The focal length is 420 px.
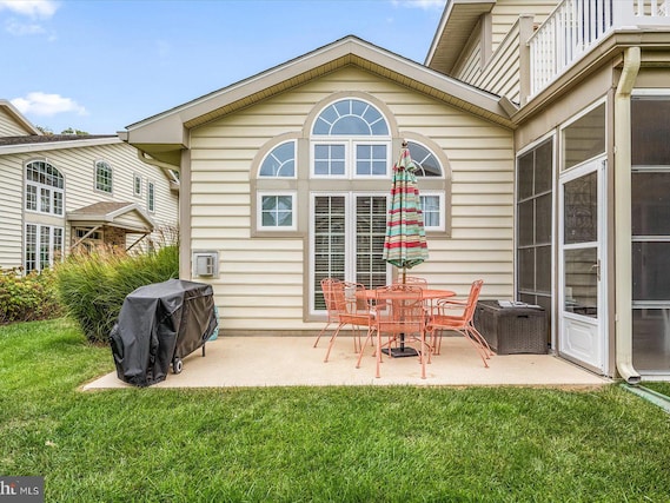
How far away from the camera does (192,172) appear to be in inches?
232

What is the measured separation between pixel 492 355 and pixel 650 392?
1618 millimetres

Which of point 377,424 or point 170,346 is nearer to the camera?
point 377,424

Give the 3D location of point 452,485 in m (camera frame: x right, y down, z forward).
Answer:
(0.58, 1.16, 2.07)

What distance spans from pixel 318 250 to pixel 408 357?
6.58 ft

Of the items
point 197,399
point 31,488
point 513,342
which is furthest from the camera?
point 513,342

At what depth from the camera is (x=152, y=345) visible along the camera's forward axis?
12.1 feet

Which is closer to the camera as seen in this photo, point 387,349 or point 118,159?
point 387,349

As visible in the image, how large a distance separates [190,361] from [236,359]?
1.60 ft

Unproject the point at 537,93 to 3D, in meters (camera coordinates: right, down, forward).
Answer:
(2.32, -1.80, 4.80)

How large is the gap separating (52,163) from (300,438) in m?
12.7

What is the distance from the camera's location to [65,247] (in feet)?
41.1

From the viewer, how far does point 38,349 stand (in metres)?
5.23

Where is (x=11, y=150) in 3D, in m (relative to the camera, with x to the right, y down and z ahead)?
(-7.74, -2.42, 10.16)

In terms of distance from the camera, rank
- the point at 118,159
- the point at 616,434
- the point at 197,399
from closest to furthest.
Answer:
1. the point at 616,434
2. the point at 197,399
3. the point at 118,159

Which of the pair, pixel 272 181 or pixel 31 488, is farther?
pixel 272 181

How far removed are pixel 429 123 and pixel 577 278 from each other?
289 cm

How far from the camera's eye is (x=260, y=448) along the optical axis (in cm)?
244

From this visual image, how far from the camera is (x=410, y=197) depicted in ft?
14.5

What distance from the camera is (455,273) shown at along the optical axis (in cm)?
587

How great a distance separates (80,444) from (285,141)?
14.4 feet

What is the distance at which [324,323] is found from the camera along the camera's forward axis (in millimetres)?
5849

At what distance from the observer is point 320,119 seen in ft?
19.4
